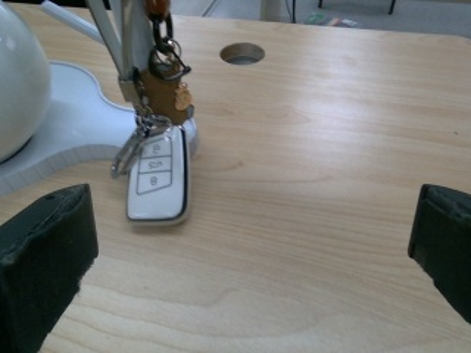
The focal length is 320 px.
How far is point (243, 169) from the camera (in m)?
0.237
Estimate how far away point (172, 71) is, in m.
0.202
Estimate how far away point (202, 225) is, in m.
0.207
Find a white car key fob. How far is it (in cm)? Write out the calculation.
Pixel: (158, 193)
Edges: (158, 136), (158, 224)
Apparent size = 224 - 136 = 88 px
Real size ≈ 5.8 cm
Depth = focal length × real size / apparent size = 320 × 5.8 / 88 = 21.1 cm
